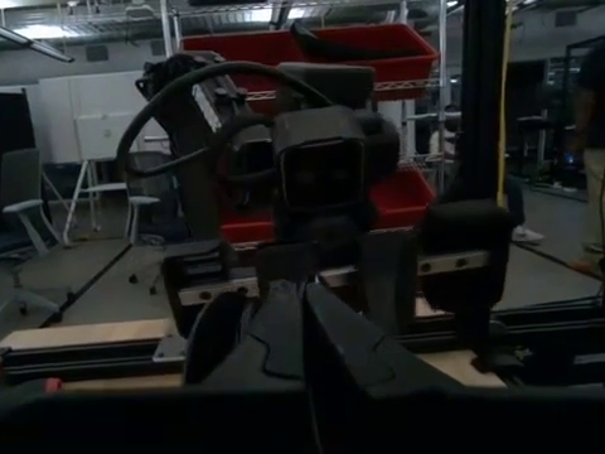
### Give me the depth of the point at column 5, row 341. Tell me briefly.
Looks like 0.66 m.

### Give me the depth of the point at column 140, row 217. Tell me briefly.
Looks like 3.12 m.

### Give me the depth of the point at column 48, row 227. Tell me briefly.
Looks like 2.71 m.

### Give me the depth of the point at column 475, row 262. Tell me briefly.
Looks like 0.23 m.

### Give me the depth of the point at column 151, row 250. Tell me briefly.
Looks like 4.13 m.

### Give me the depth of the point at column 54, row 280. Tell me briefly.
Looks like 3.31 m.

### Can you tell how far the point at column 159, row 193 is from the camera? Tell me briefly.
The depth is 3.15 m.

